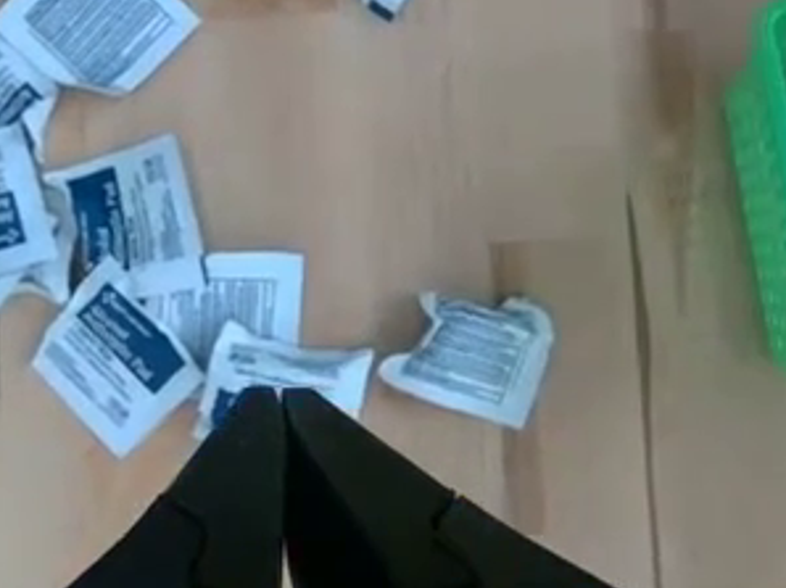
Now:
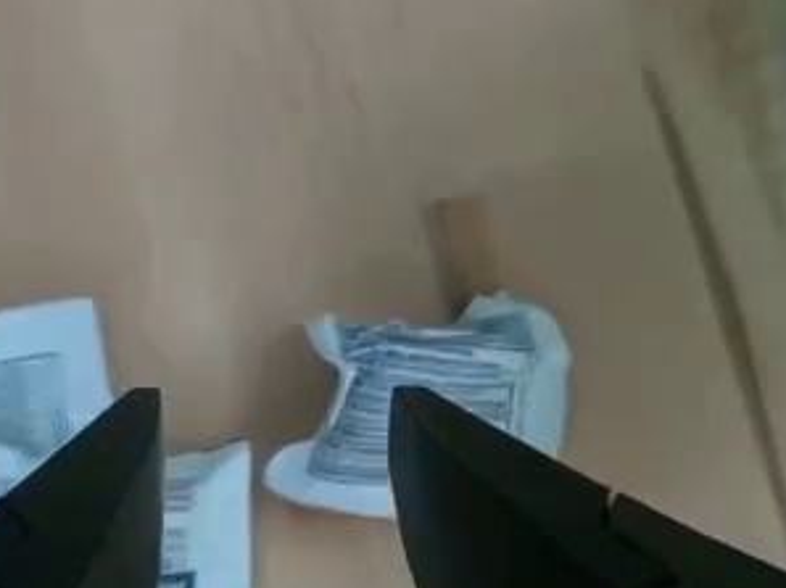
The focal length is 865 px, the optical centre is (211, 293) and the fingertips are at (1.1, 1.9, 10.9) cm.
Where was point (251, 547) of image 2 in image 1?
[362, 406]
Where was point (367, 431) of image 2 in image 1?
[439, 355]
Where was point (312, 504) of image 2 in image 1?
[399, 388]
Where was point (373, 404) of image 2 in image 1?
[446, 342]
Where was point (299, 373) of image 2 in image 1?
[410, 316]
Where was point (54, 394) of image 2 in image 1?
[270, 303]
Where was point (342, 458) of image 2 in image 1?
[422, 366]
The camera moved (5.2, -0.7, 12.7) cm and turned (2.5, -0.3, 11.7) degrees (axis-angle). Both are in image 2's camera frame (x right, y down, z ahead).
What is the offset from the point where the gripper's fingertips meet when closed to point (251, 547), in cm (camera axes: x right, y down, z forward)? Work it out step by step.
Same point in image 1: (362, 406)
Lens distortion: small
With the camera's turn undone = (362, 406) rotated by (-2.5, 0.3, -11.7) degrees = (391, 411)
Disparity in x = 391 - 251 = 140 px
Pixels from centre = 391 - 211 = 180 px
Depth = (focal length * move right - pixels from centre * move ahead) / disparity = (865 * 5.2 - 180 * 12.7) / 140 = (4498 - 2286) / 140 = 2212 / 140 = 15.8 cm
Right of the camera = (x - centre x) * depth / focal length = (251 - 211) * 15.8 / 865 = 0.7 cm
Down from the camera = (y - centre y) * depth / focal length = (547 - 293) * 15.8 / 865 = 4.6 cm
Offset = (right, down, depth) - fingertips = (0.7, 4.6, 15.8) - (1.1, 1.9, 10.9) = (-0.4, 2.7, 4.9) cm
Would closing now pinch that exact spot? no
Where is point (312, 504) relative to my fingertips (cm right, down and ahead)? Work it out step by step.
Same point in image 1: (399, 388)
Lens distortion: small
With the camera's turn undone = (399, 388) rotated by (-2.5, 0.3, -11.7) degrees = (424, 385)
Disparity in y = 385 - 504 = -119 px
Pixels from centre = 385 - 293 = 92 px
Depth = (focal length * move down - pixels from centre * move ahead) / disparity = (865 * (-0.7) - 92 * 12.7) / (-119) = (-605.5 - 1168.4) / (-119) = -1773.9 / (-119) = 14.9 cm
Right of the camera = (x - centre x) * depth / focal length = (312 - 211) * 14.9 / 865 = 1.7 cm
Down from the camera = (y - centre y) * depth / focal length = (504 - 293) * 14.9 / 865 = 3.6 cm
Offset = (right, down, depth) - fingertips = (1.7, 3.6, 14.9) - (1.1, 1.9, 10.9) = (0.6, 1.7, 4.0) cm
Would closing now pinch that exact spot? no
